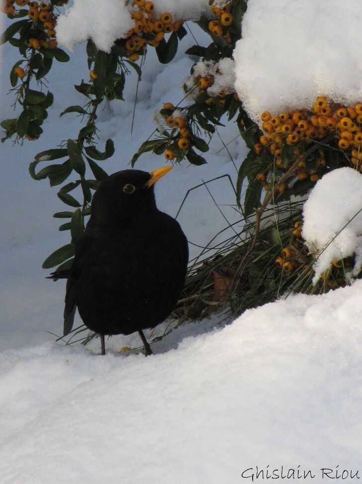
In this image, the depth of the berry cluster at (x=179, y=134) is roughly 0.909m.
The 3D distance between the berry cluster at (x=179, y=134) and the point at (x=216, y=390) comes to 0.359m.
Of the two, the point at (x=216, y=390) and the point at (x=337, y=255), the farther is the point at (x=337, y=255).
The camera is separated from the black bird by 0.805m.
The point at (x=322, y=111) appears at a camera distance of 0.757m.
The point at (x=97, y=26) sits 0.857m from the camera.
The straight-line distance between the point at (x=322, y=111) and the black bird at (x=126, y=260) is 0.213m.
The distance from the point at (x=97, y=26) to the point at (x=337, y=255) is 0.317m.
